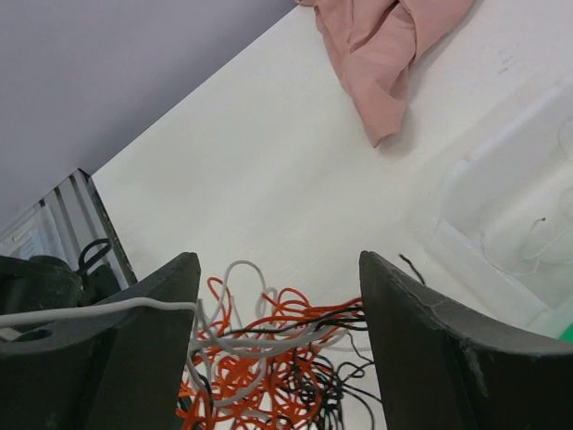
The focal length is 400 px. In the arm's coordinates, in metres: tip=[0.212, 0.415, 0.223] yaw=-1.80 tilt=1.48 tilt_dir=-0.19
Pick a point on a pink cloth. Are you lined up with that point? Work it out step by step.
Pink cloth: pixel (379, 26)
Where the gripper would land if it went straight down: (378, 374)
Error right in the picture ≈ 0.060 m
Error up in the picture ≈ 0.385 m
Picture right, in the arm's axes = (cos(yaw), sin(yaw)) = (cos(-1.80), sin(-1.80)) = (-0.227, -0.974)
Picture up, in the arm's axes = (-sin(yaw), cos(yaw)) = (0.974, -0.227)
Move = error right × picture right + error up × picture up = 0.060 × (-0.227, -0.974) + 0.385 × (0.974, -0.227) = (0.361, -0.146) m
Goal = tip + move = (0.212, 0.415) + (0.361, -0.146) = (0.573, 0.269) m
Distance to move = √(0.361² + (-0.146)²) = 0.389 m
Lined up (within 0.02 m)? 0.389 ≥ 0.02, so no
